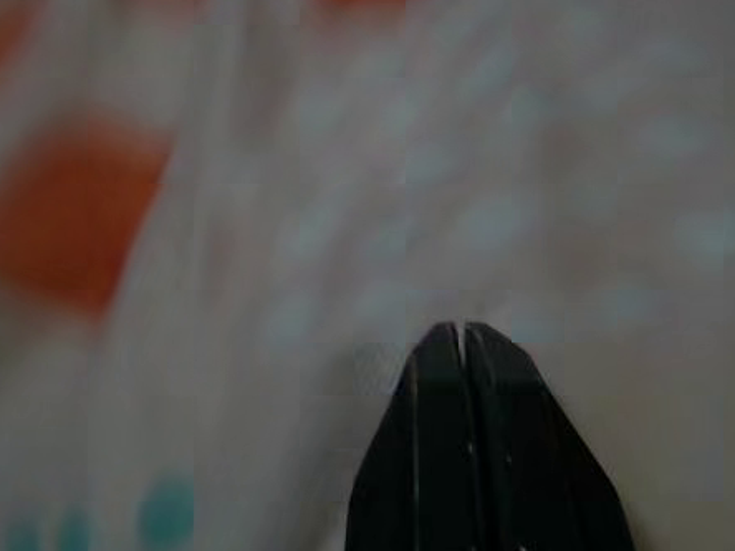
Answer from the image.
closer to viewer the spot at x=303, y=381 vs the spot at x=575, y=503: the spot at x=575, y=503
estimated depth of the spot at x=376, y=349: 5.2 inches
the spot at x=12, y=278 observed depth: 7.0 inches
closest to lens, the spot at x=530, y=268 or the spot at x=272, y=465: the spot at x=272, y=465
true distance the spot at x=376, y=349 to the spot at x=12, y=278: 4.1 inches
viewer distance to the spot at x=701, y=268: 5.3 inches
